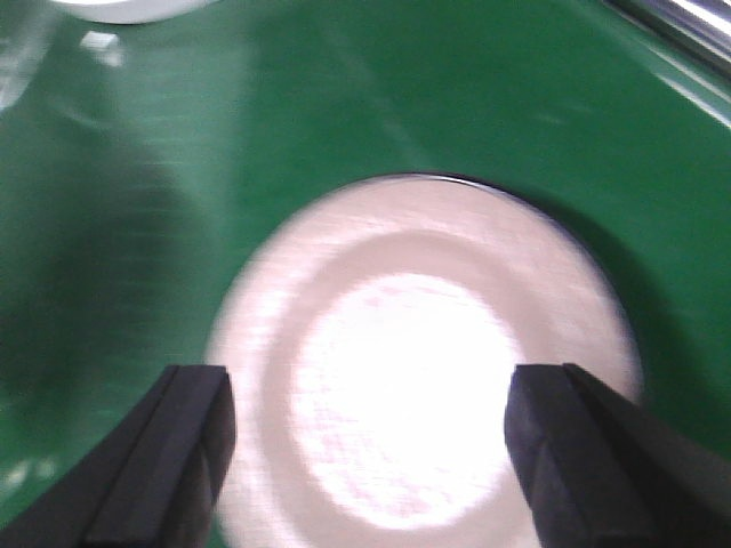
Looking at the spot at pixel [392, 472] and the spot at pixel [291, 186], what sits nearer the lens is the spot at pixel [392, 472].
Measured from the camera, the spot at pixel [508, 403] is 11 cm away.
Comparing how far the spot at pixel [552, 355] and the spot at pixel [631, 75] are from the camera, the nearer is the spot at pixel [552, 355].
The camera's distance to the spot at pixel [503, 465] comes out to 26 cm.
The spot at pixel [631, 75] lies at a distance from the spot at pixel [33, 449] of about 47 cm.
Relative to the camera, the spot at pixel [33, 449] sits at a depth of 43 cm.
